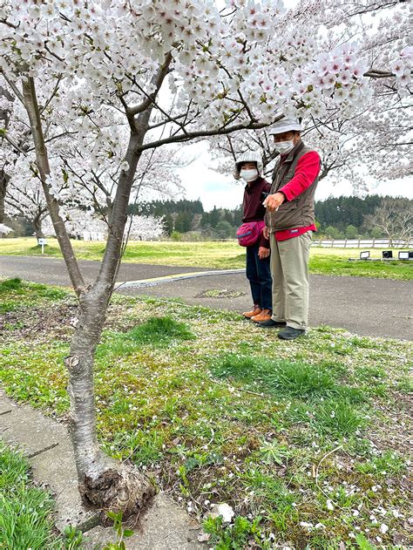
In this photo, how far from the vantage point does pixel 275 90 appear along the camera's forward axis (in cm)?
172

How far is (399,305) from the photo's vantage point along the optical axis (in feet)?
18.7

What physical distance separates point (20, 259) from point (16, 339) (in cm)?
1623

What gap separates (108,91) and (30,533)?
219cm

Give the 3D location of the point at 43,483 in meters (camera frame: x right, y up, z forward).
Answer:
(-0.76, -0.97, 1.52)

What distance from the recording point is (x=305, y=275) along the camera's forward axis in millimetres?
3504

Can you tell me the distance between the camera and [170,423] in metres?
1.97

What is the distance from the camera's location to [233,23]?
1.50m

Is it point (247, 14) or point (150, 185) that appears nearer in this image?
point (247, 14)

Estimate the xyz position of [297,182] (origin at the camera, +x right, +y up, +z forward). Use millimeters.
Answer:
(866, 879, 3127)

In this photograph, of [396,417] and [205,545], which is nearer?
[205,545]

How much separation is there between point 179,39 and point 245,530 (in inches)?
74.9

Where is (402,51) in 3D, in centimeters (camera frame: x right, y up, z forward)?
(95, 108, 159)

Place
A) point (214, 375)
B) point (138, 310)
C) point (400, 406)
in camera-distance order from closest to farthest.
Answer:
point (400, 406) → point (214, 375) → point (138, 310)

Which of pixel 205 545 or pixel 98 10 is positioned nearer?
pixel 205 545

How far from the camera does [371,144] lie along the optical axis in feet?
45.9

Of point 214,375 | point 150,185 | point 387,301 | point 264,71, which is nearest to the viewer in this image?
point 264,71

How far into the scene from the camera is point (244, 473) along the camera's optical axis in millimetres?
1573

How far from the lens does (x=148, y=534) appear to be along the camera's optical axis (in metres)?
1.29

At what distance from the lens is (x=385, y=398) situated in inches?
88.4

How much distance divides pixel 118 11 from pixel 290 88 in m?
0.87

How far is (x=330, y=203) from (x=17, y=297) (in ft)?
198

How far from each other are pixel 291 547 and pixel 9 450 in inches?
55.7
